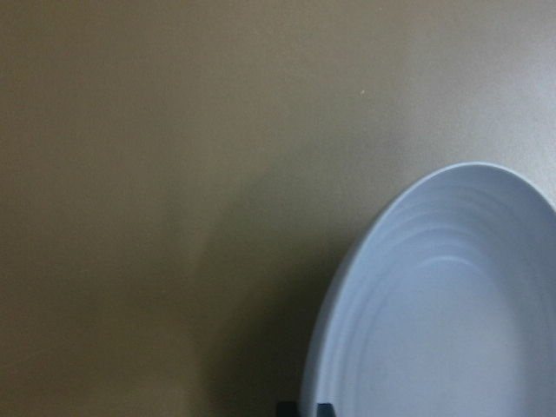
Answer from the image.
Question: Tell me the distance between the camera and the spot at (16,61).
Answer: Depth: 16.3 centimeters.

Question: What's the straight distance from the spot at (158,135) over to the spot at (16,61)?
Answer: My estimate is 6.1 centimeters.

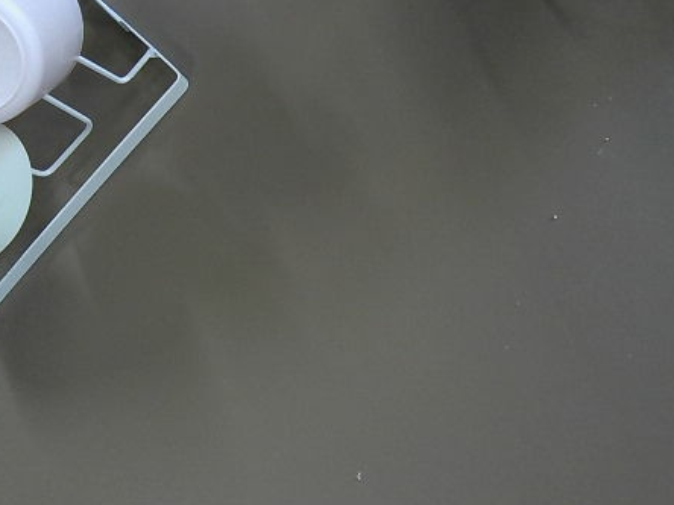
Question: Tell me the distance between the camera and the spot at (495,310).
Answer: Depth: 37.8 centimeters.

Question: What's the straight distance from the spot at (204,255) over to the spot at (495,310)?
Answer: My estimate is 16.5 centimeters.

